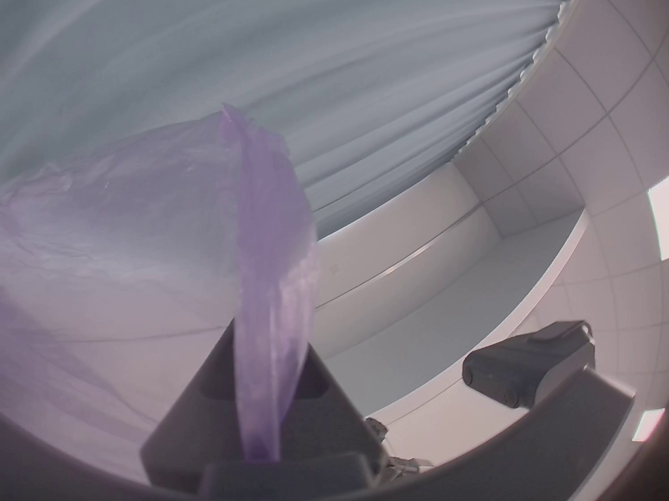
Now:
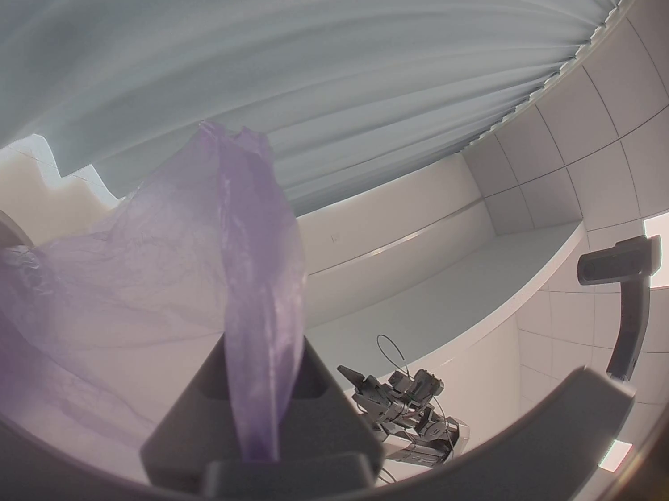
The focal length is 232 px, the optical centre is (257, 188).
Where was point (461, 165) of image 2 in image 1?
[454, 174]
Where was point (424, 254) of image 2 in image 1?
[430, 270]
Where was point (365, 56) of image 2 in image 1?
[289, 124]
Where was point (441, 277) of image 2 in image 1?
[450, 291]
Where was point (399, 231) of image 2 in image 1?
[400, 252]
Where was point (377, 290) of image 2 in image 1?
[386, 314]
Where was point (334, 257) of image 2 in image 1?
[337, 286]
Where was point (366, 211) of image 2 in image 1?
[364, 237]
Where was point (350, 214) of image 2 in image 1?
[348, 242]
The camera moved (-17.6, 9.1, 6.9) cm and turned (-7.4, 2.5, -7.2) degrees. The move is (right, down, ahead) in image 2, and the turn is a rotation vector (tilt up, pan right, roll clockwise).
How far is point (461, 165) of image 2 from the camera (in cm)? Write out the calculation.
Same point in image 1: (454, 174)
Lens distortion: too large to triangulate
Depth ≈ 206.8 cm
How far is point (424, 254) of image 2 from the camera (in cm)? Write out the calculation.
Same point in image 1: (430, 270)
Lens distortion: too large to triangulate
Depth ≈ 198.9 cm
